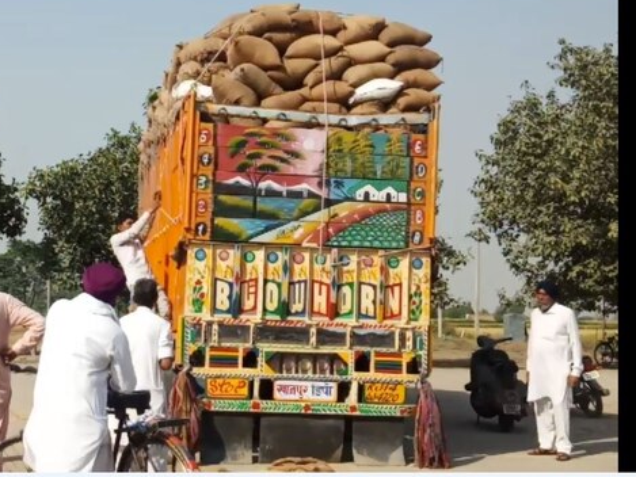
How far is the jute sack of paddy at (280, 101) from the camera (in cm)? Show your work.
Edge pixels: (260, 101), (305, 100)
Actual span ≈ 36.9 cm
Apparent span = √((305 - 260)² + (101 - 100)²) = 45 px
Focal length ≈ 1360 px
Depth = focal length × actual span / apparent span = 1360 × 36.9 / 45 = 1115.2 cm
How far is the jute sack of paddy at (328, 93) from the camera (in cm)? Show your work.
Edge pixels: (309, 89), (353, 92)
Actual span ≈ 36.6 cm
Apparent span = √((353 - 309)² + (92 - 89)²) = 44 px
Depth = focal length × actual span / apparent span = 1360 × 36.6 / 44 = 1131.3 cm
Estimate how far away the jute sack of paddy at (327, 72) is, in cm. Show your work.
Edge pixels: (304, 77), (351, 63)
Actual span ≈ 41.9 cm
Apparent span = √((351 - 304)² + (77 - 63)²) = 49 px
Depth = focal length × actual span / apparent span = 1360 × 41.9 / 49 = 1162.9 cm
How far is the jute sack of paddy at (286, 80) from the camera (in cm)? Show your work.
Edge pixels: (267, 71), (300, 88)
Actual span ≈ 31.6 cm
Apparent span = √((300 - 267)² + (88 - 71)²) = 37 px
Depth = focal length × actual span / apparent span = 1360 × 31.6 / 37 = 1161.5 cm
